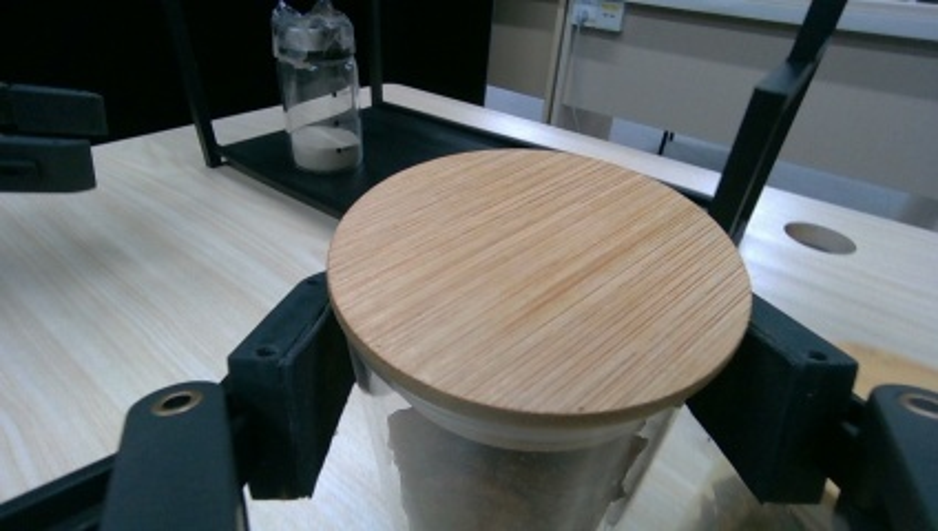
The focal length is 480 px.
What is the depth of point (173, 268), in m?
0.287
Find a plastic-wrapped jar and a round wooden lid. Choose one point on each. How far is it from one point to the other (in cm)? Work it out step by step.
Plastic-wrapped jar: pixel (315, 36), depth ~ 32.7 cm
Round wooden lid: pixel (538, 282), depth ~ 6.9 cm
Gap across the image ~ 19.6 cm
Depth gap = 32.7 - 6.9 = 25.8 cm
Total distance = sqrt(gap across the image**2 + depth gap**2) = sqrt(19.6**2 + 25.8**2) = 32.4 cm
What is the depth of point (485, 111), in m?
0.589
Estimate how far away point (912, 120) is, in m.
1.203
